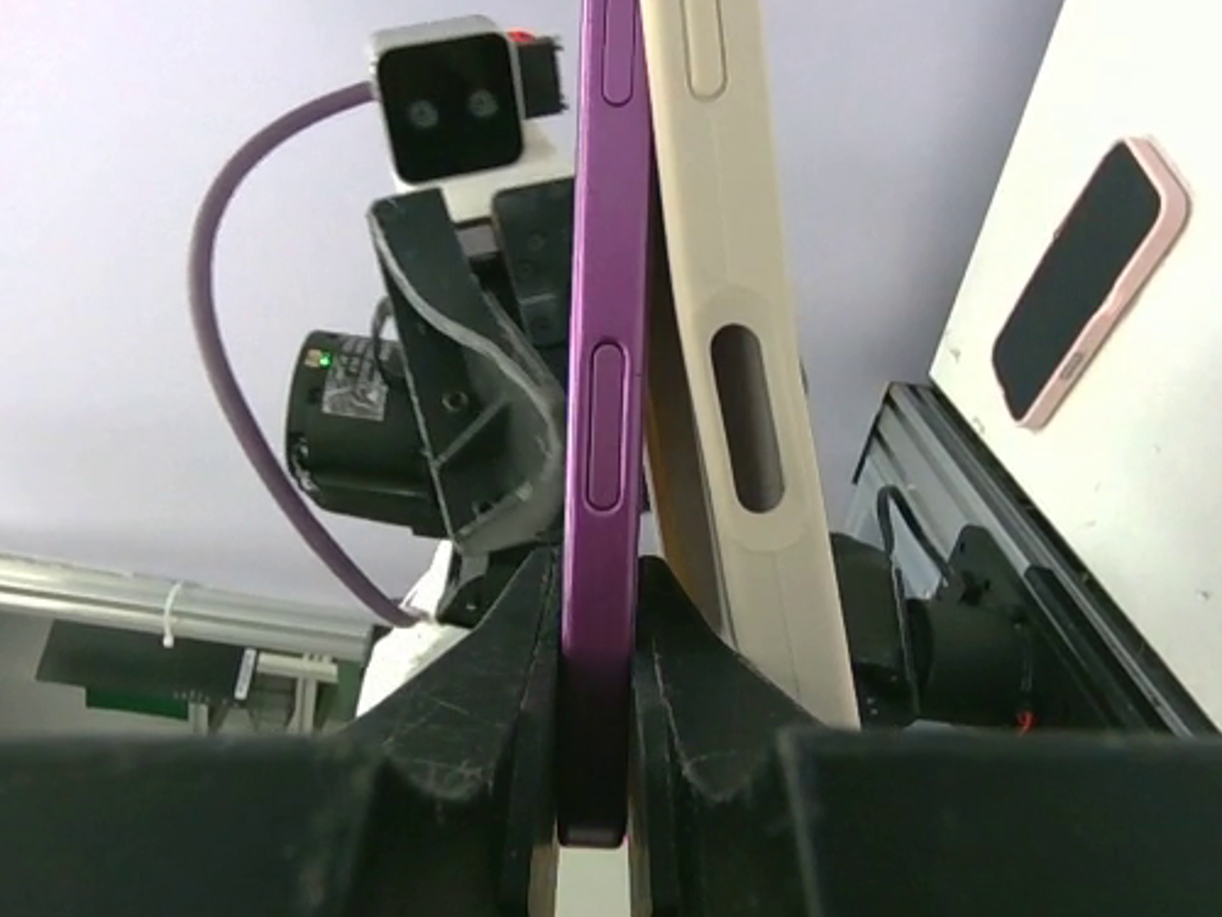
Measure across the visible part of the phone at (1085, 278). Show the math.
True span: about 15.1 cm
Edge pixels: (1004, 402), (1165, 159)
Span in the image = sqrt((1165 - 1004)^2 + (402 - 159)^2) = 291 px
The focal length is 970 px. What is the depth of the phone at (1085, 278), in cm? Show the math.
Distance from the camera = focal length * true span / span in the image = 970 * 15.1 / 291 = 50.3 cm
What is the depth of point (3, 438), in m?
0.737
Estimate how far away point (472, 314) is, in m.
0.231
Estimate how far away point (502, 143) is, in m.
0.300
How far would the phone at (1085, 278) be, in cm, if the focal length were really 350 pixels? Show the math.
Distance from the camera = focal length * true span / span in the image = 350 * 15.1 / 291 = 18.2 cm
